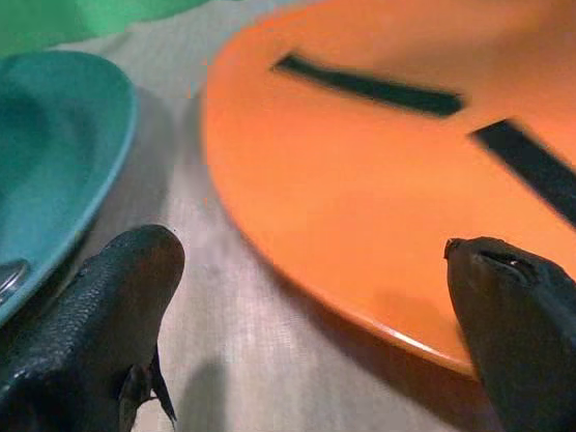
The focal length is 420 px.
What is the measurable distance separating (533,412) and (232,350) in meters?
0.073

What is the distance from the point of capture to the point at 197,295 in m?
0.131

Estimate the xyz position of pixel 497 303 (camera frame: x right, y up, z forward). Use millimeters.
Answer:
(39, -16, 79)

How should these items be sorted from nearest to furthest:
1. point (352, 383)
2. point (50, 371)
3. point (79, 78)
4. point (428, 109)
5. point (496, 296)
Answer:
point (50, 371) → point (496, 296) → point (352, 383) → point (428, 109) → point (79, 78)

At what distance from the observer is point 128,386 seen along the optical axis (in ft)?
0.235

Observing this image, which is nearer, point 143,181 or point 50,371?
point 50,371

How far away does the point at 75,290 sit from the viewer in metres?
0.068

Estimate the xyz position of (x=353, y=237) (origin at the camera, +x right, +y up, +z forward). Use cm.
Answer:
(1.9, -0.6, 12.4)

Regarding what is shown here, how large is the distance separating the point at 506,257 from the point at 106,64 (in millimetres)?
186

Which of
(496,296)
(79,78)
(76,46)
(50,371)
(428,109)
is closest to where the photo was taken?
(50,371)

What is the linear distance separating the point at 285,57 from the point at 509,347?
6.42 inches

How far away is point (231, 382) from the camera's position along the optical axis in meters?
0.110

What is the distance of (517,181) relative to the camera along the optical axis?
0.132 metres

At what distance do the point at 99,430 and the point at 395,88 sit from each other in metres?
0.158

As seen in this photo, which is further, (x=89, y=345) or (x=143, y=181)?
(x=143, y=181)

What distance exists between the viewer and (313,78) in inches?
7.38

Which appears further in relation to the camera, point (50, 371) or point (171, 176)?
point (171, 176)

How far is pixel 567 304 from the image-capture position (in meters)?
0.065

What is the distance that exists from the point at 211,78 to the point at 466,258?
14.4 centimetres

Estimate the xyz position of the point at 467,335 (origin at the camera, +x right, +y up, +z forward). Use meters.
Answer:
(0.038, -0.025, 0.090)

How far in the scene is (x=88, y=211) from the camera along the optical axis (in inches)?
4.75

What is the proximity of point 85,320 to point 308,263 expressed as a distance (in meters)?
0.067

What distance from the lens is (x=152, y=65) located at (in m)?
0.250
